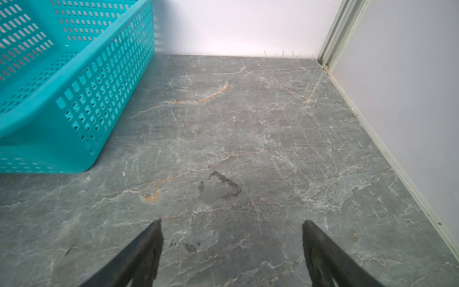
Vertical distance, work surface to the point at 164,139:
0.0 centimeters
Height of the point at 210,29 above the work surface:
3.3 centimeters
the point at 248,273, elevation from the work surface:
0.0 centimeters
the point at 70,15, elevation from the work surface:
5.5 centimeters
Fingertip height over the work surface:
7.6 centimeters
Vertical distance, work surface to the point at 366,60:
3.7 centimeters
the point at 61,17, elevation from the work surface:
5.2 centimeters
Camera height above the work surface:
18.1 centimeters
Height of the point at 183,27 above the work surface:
3.5 centimeters
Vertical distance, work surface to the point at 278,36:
2.4 centimeters
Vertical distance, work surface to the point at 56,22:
4.3 centimeters
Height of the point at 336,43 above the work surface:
2.6 centimeters
